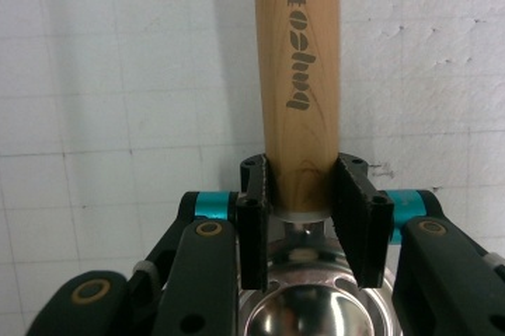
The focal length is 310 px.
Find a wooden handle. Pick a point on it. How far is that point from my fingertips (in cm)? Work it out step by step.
Where the fingertips would meet: at (293, 185), depth ≈ 11.2 cm
Wooden handle: at (296, 23), depth ≈ 7.7 cm
Forward = object depth - fingertip depth = 7.7 - 11.2 = -3.5 cm
Right of the fingertips ≈ -0.2 cm
Down from the fingertips ≈ -4.3 cm
Total distance = √(forward² + right² + down²) = √((-3.5)² + (-0.2)² + (-4.3)²) = 5.5 cm
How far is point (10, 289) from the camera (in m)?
0.115
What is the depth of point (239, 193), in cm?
7.8
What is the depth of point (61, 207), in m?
0.110
